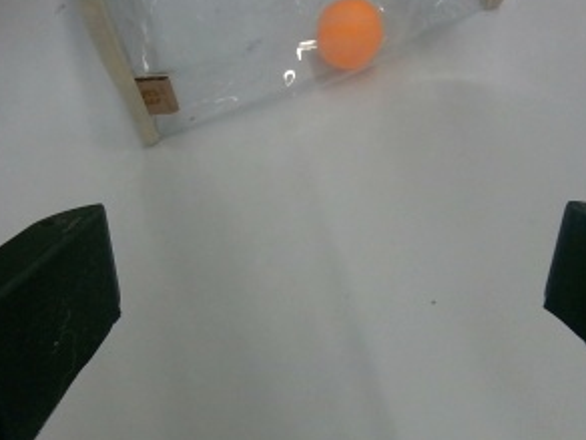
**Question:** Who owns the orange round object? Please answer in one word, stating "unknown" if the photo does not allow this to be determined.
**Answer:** Unknown

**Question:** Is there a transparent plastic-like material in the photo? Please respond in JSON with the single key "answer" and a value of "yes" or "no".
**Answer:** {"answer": "yes"}

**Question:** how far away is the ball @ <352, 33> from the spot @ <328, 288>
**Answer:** 155 mm

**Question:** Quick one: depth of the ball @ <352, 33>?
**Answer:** 266 mm

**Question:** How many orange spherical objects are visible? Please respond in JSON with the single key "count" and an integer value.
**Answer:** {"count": 1}

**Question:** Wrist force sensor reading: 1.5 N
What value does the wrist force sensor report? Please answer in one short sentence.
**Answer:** The wrist force sensor reports 1.5 N.

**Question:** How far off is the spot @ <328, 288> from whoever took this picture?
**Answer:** 260 mm

